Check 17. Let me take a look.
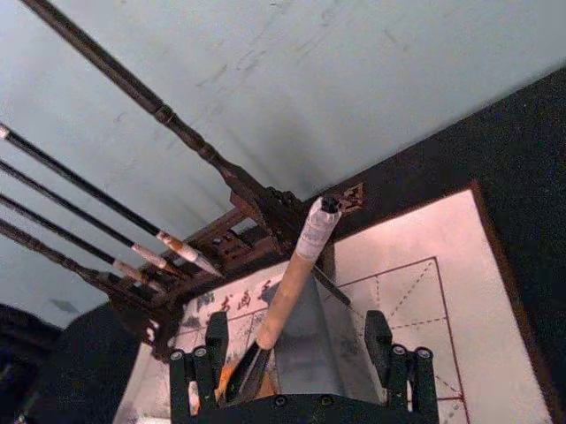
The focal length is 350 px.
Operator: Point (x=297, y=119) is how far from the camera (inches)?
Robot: I'd estimate 14.4 in.
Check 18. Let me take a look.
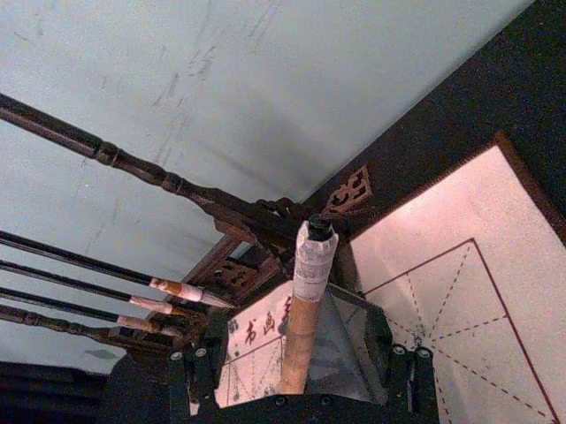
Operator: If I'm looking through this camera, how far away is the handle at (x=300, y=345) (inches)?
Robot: Maybe 6.5 in.
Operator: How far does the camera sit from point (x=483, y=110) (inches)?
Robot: Its depth is about 9.6 in.
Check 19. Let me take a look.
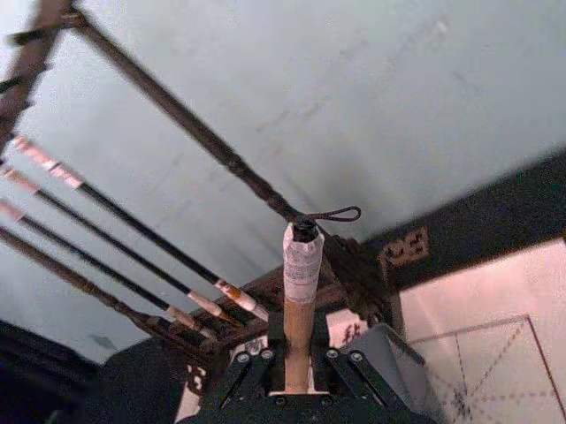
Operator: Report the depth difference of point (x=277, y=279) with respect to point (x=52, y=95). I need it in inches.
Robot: That's about -2.2 in.
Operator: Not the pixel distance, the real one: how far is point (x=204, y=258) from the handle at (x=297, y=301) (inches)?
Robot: Close to 15.5 in.
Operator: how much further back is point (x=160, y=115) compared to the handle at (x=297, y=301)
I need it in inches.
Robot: Roughly 8.5 in.
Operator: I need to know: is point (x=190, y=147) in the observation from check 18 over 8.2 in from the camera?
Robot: Yes
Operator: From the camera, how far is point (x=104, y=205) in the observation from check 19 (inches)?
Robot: Around 10.6 in.
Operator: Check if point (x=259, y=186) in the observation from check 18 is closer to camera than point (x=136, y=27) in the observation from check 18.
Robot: No
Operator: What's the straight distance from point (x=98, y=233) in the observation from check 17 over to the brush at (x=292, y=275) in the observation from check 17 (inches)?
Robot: Just about 19.2 in.
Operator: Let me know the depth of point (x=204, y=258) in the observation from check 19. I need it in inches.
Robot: Looks like 20.4 in.
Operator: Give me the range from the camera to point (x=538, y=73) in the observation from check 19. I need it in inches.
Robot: The depth is 10.6 in.
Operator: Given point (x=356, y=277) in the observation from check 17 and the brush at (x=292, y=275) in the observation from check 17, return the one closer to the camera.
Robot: The brush at (x=292, y=275) in the observation from check 17, I think.
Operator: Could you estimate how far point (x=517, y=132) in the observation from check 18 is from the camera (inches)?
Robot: Somewhere near 8.5 in.
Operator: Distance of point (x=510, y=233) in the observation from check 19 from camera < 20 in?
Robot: Yes
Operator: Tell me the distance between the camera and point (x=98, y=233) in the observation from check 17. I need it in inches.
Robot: About 22.5 in.
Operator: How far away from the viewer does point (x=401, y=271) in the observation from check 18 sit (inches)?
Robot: The depth is 9.8 in.
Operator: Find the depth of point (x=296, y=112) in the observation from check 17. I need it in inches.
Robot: Roughly 14.1 in from the viewpoint.
